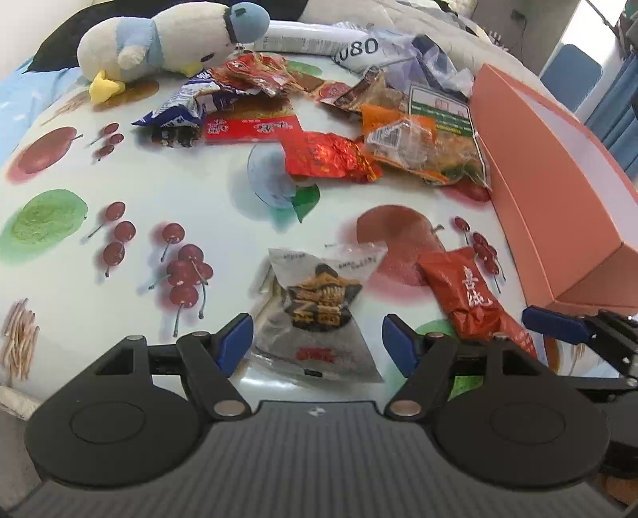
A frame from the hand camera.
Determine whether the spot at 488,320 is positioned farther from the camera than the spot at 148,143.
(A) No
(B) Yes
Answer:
A
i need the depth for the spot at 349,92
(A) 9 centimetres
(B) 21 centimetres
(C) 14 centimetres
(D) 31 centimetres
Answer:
D
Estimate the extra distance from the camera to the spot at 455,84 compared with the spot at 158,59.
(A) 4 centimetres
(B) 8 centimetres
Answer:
B
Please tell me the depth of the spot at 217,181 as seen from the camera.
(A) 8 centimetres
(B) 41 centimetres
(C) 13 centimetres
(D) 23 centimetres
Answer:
D
